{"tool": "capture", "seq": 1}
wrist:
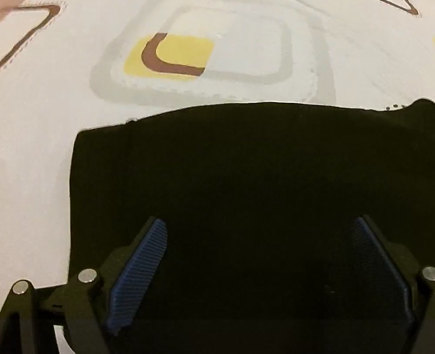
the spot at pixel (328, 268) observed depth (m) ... 0.124
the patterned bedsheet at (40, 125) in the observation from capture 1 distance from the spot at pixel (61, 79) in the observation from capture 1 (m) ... 0.059
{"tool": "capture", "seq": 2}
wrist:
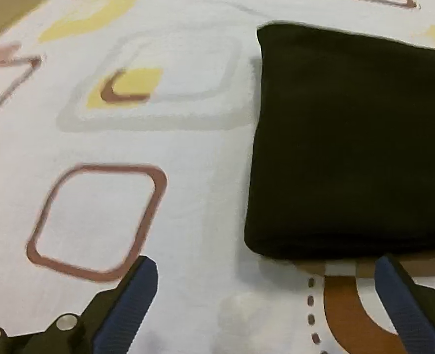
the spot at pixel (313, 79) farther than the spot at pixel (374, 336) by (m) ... 0.073
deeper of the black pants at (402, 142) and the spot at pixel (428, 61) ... spot at pixel (428, 61)
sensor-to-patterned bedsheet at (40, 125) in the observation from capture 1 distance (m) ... 0.198
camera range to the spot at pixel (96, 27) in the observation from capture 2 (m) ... 0.462
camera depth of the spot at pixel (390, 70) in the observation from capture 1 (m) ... 0.249
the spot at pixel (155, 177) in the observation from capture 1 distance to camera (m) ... 0.150
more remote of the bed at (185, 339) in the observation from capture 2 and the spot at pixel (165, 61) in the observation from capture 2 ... spot at pixel (165, 61) in the observation from capture 2
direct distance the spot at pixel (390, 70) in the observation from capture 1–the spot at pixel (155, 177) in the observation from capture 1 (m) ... 0.287
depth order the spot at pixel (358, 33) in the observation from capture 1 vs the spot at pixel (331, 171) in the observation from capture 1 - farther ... spot at pixel (358, 33) in the observation from capture 1
